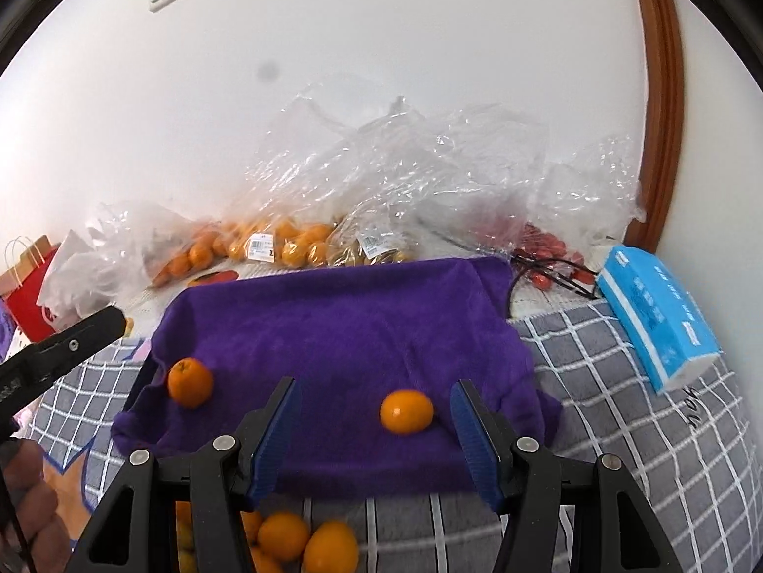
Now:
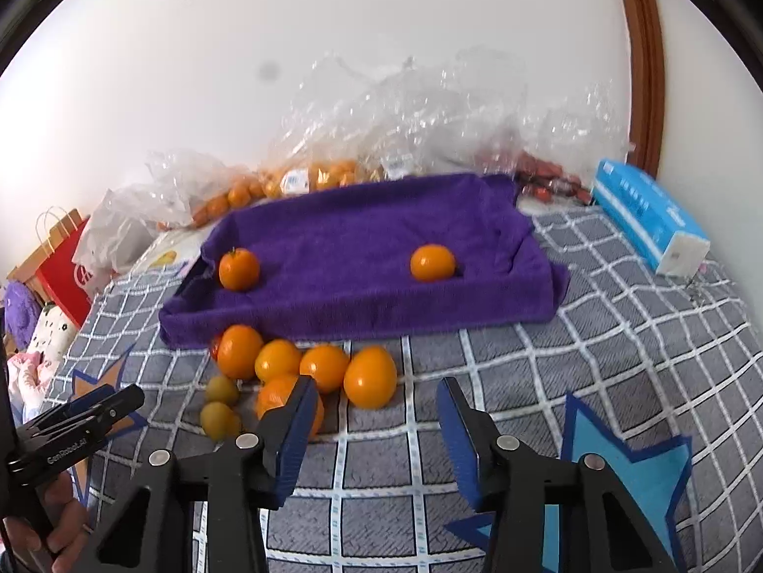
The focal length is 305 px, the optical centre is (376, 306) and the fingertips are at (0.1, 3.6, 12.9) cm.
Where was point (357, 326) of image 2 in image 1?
[317, 491]
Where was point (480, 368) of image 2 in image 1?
[448, 542]
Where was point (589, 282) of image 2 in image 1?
[584, 423]
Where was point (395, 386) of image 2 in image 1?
[356, 559]
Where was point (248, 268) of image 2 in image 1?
[199, 385]
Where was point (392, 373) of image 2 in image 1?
[353, 549]
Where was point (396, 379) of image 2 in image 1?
[358, 549]
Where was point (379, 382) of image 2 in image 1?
[340, 563]
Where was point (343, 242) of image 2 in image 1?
[306, 351]
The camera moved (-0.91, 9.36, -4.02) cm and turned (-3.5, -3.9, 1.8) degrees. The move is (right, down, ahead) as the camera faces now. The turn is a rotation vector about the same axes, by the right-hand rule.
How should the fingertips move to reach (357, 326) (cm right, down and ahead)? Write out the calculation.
Match in image 1: (317, 491)
Lens distortion: too large to triangulate
Depth by eye ≈ 21.4 cm
Right of the camera = (x - centre x) · depth / focal length = (357 - 376) · 21.4 / 305 = -1.3 cm
Down from the camera = (y - centre y) · depth / focal length = (326 - 306) · 21.4 / 305 = 1.4 cm
Offset = (right, down, depth) - fingertips = (-1.3, 1.4, 21.4) - (0.1, 3.6, 12.9) = (-1.4, -2.2, 8.5) cm
Between the fingers? no
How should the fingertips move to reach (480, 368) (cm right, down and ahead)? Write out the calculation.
Match in image 1: (448, 542)
Lens distortion: too large to triangulate
Depth by eye ≈ 18.7 cm
Right of the camera ≈ 6.8 cm
Down from the camera ≈ 4.0 cm
Offset = (right, down, depth) - fingertips = (6.8, 4.0, 18.7) - (0.1, 3.6, 12.9) = (6.7, 0.4, 5.8) cm
Between the fingers? no
